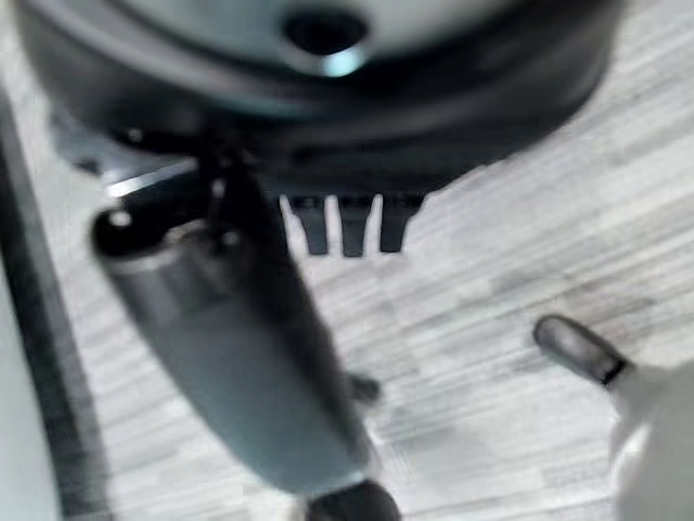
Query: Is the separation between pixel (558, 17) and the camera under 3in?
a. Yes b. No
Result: a.
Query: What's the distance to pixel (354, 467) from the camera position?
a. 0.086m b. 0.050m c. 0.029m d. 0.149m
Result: a.
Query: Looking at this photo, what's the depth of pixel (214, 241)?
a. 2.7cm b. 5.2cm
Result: b.
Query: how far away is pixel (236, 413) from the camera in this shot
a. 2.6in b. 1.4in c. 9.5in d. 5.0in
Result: a.
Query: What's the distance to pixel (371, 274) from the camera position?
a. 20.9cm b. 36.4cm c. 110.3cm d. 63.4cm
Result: d.
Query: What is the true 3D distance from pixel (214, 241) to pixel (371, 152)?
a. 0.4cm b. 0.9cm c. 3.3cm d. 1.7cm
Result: c.
